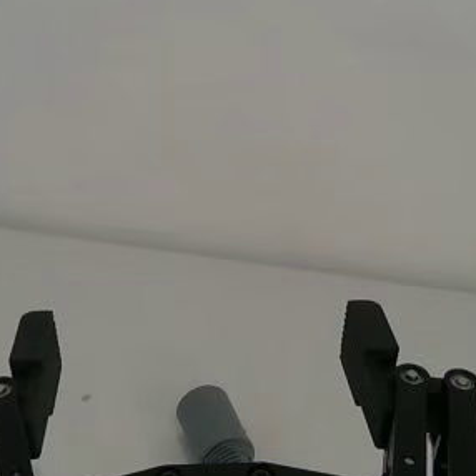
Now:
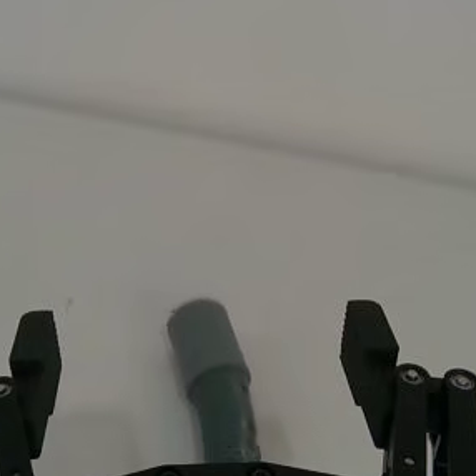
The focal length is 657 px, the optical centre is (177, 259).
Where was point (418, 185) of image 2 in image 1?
[380, 287]
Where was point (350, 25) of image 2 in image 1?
[308, 157]
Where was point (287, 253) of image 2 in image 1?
[273, 350]
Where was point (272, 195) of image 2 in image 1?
[255, 302]
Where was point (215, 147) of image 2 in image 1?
[201, 264]
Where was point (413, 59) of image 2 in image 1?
[363, 181]
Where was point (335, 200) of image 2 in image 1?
[310, 303]
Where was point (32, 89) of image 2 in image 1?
[35, 223]
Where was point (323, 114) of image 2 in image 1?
[292, 230]
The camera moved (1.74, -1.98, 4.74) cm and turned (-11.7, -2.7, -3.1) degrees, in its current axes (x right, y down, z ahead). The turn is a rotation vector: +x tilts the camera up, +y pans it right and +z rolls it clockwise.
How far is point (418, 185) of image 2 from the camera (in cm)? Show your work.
Match in image 1: (380, 287)
Lens distortion: small
With the camera's turn undone = (380, 287) rotated by (11.7, 2.7, 3.1) degrees = (419, 163)
Parallax in y = 163 − 185 = -22 px
Pixels from centre = 163 − 259 = -96 px
Depth = (focal length × move down − pixels from centre × move ahead) / parallax = (657 × (-1.98) − (-96) × 4.74) / (-22) = (-1300.86 − (-455.04)) / (-22) = -845.82 / (-22) = 38.4 cm
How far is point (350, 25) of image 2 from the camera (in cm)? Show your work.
Match in image 1: (308, 157)
Lens distortion: small
With the camera's turn undone = (308, 157) rotated by (11.7, 2.7, 3.1) degrees = (358, 20)
Parallax in x = 358 − 350 = 8 px, too small to triangulate
Depth ≈ 35.5 cm
